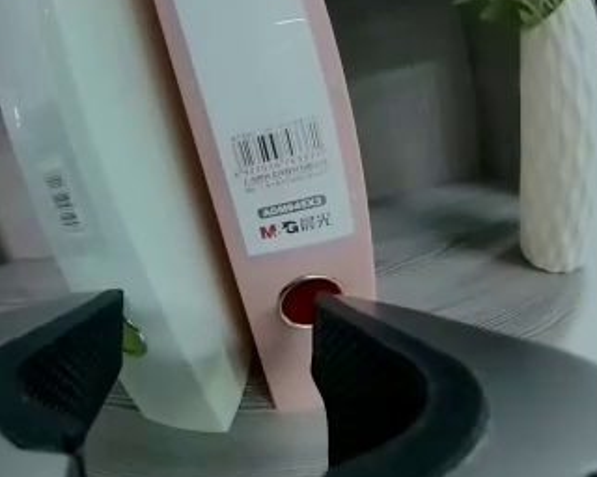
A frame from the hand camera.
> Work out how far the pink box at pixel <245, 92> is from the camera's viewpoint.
Its depth is about 8.5 centimeters.
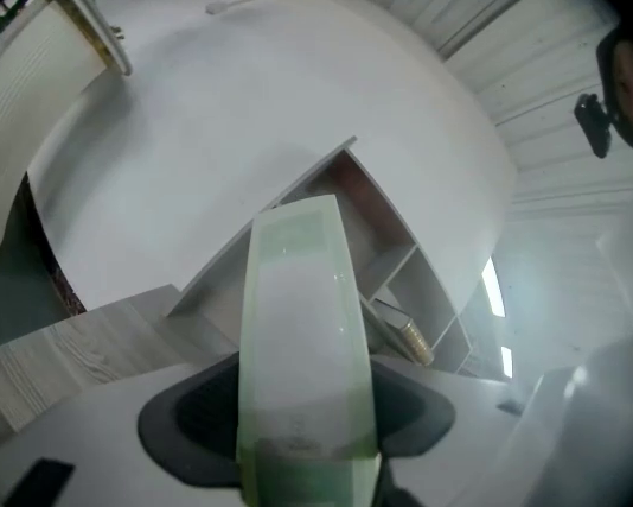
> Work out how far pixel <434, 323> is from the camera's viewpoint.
Its depth is about 53.9 centimeters.
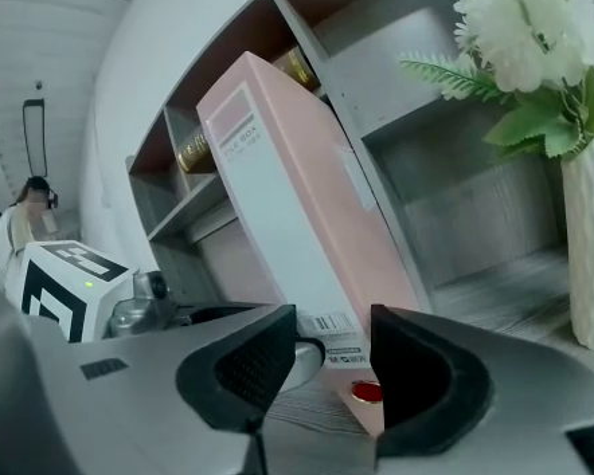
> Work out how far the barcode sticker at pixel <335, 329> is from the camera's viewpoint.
Its depth is about 12.0 centimeters.
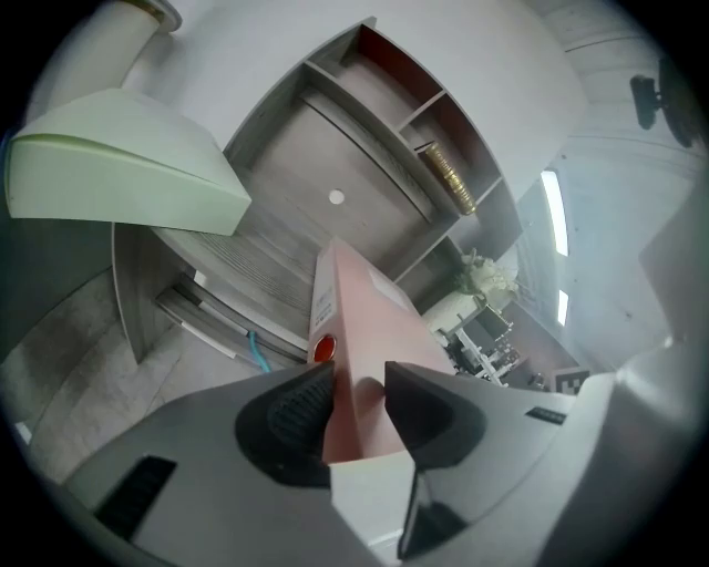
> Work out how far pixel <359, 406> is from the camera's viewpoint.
Its depth is about 7.5 centimeters.
